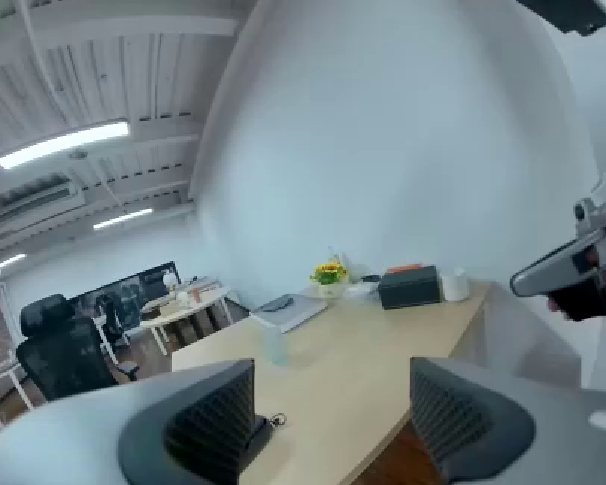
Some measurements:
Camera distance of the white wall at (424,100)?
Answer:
0.66 meters
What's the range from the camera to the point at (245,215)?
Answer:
2.24 meters
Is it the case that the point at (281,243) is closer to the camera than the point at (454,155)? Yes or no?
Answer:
No
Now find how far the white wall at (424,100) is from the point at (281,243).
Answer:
1.38 meters
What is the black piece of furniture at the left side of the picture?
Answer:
An office chair
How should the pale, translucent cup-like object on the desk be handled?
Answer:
Grip it gently around its sides and keep it upright while lifting it.
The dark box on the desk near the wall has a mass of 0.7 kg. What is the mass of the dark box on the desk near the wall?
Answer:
0.7 kg
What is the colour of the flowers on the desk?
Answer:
Yellow
